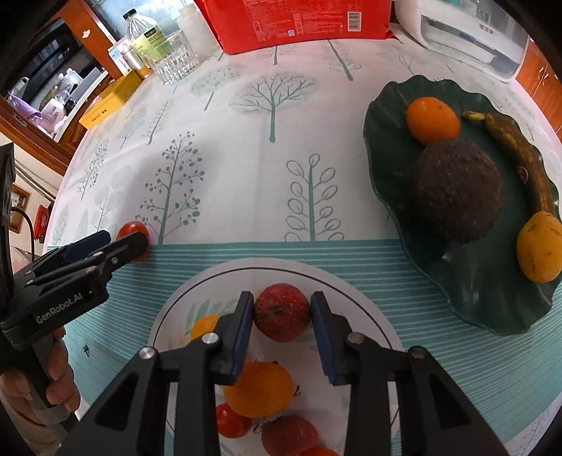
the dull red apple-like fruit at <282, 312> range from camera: 105 mm
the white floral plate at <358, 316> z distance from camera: 121 mm
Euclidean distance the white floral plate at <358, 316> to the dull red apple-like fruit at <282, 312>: 51 mm
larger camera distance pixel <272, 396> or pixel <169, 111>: pixel <169, 111>
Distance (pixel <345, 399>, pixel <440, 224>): 119 mm
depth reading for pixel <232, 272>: 145 mm
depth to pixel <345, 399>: 106 mm
